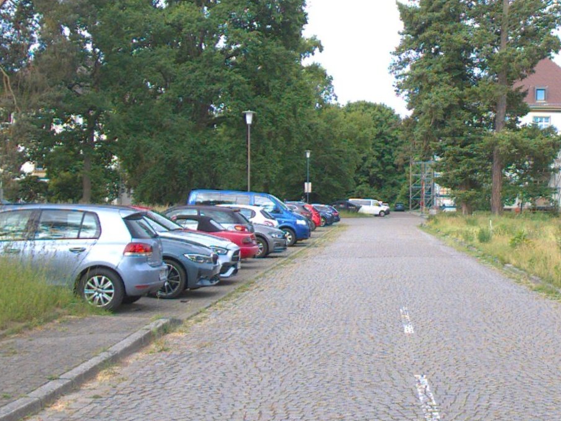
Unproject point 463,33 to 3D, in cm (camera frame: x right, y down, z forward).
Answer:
(1413, -1307, 7613)

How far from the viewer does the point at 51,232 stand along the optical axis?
13851 mm

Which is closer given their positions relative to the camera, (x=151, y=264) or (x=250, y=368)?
(x=250, y=368)

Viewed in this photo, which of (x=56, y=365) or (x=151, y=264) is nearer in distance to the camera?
(x=56, y=365)

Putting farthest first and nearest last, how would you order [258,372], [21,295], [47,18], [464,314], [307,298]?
[47,18] > [307,298] > [464,314] > [21,295] > [258,372]

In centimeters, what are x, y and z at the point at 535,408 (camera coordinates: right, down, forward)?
(195, 145, 748)

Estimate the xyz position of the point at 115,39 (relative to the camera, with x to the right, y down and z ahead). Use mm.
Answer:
(-12210, -12190, 76735)

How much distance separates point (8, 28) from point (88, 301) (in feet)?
176

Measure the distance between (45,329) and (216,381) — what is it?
3.57m

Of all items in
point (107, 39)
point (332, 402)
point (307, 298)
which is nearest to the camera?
point (332, 402)

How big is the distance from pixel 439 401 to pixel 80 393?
10.2 ft

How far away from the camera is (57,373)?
30.5ft

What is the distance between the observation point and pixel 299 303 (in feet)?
52.9

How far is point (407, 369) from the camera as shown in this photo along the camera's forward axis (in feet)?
30.8

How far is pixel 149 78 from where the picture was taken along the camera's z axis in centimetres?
7561

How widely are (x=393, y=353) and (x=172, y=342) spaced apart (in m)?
2.82

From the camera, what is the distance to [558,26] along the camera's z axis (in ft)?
242

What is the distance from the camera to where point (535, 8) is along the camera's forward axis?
72.9m

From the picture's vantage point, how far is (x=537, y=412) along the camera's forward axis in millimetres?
7435

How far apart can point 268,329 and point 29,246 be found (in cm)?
309

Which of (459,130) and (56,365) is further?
(459,130)

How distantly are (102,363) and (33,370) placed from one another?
81cm

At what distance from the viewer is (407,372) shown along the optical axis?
924 cm
